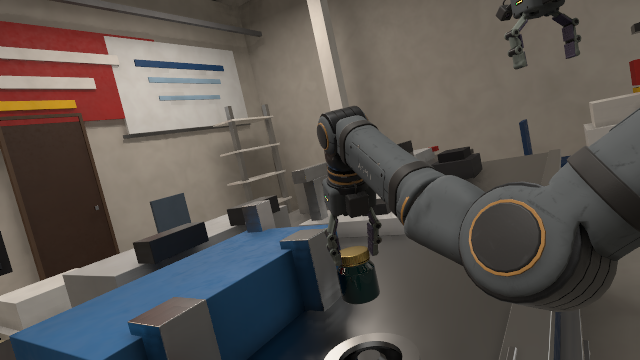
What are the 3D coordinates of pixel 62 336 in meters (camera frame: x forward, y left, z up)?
(0.593, 0.406, -0.247)

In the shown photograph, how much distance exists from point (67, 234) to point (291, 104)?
4264mm

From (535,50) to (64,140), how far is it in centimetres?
606.5

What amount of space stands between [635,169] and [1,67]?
17.946 ft

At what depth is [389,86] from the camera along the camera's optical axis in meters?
6.13

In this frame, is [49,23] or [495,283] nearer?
[495,283]

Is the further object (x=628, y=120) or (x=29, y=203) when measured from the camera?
(x=29, y=203)

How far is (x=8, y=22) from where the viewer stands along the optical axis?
4.21 meters

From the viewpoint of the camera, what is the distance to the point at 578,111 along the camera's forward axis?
191.04 inches

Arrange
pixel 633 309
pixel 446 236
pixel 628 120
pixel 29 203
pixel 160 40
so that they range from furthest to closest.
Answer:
pixel 160 40, pixel 29 203, pixel 633 309, pixel 446 236, pixel 628 120

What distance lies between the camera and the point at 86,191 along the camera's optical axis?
464.7 cm

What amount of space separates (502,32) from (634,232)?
577.1 centimetres

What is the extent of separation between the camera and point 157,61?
568.0cm

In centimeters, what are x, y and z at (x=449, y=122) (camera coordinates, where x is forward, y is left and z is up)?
(573.6, -197.6, 87.7)

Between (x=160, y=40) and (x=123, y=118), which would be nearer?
(x=123, y=118)

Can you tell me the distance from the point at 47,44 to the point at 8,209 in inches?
78.40

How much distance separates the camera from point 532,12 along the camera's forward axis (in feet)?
2.28

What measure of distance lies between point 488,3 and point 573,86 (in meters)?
1.58

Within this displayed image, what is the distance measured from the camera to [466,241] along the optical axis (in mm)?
305

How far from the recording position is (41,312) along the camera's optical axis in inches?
55.07

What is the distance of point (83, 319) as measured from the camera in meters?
0.65

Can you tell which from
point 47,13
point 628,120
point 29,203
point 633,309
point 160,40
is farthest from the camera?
point 160,40

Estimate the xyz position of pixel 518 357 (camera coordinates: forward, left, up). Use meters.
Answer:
(0.507, -0.268, -0.240)
